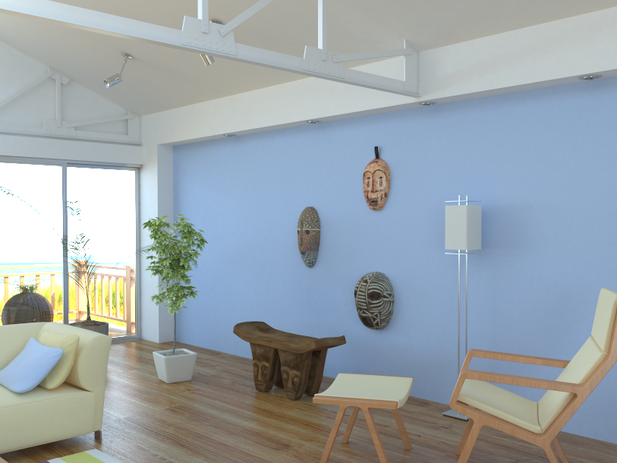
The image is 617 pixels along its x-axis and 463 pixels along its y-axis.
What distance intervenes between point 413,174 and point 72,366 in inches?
109

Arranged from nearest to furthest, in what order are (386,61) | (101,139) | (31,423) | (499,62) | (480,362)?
(31,423)
(499,62)
(480,362)
(386,61)
(101,139)

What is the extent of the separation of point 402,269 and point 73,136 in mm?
3988

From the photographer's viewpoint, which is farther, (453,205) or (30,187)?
(30,187)

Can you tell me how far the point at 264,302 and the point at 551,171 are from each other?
3.10 metres

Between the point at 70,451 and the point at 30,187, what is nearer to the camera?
the point at 70,451

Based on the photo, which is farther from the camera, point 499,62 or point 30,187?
point 30,187

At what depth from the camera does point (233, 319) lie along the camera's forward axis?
680 cm

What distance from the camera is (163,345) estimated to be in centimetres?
732

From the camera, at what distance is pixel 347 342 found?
18.5ft

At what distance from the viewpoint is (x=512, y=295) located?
451 centimetres

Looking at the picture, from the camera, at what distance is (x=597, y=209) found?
161 inches

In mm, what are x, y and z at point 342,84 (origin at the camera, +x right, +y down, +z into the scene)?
(272, -1169, 5376)

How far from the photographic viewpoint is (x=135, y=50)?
608cm

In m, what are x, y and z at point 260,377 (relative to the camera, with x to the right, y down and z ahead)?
(-0.38, 1.15, 5.29)

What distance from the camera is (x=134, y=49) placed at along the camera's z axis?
19.9ft

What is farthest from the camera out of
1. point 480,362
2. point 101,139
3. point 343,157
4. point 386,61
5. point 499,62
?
point 101,139

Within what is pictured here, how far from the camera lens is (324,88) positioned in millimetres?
5524

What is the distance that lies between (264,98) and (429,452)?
3.50 m

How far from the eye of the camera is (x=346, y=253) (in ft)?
18.5

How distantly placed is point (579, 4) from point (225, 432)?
3.34 meters

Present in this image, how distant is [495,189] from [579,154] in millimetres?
621

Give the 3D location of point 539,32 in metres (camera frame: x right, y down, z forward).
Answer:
(1.42, -1.23, 4.15)
